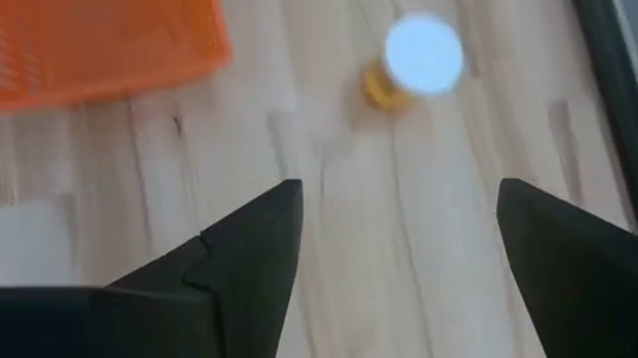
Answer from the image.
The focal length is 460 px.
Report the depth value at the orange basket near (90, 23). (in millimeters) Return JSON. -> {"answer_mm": 268}
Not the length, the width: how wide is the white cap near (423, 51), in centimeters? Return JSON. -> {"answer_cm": 4.4}
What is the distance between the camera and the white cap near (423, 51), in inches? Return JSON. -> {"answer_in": 9.6}
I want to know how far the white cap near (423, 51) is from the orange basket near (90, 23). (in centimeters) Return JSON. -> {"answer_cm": 19.5}
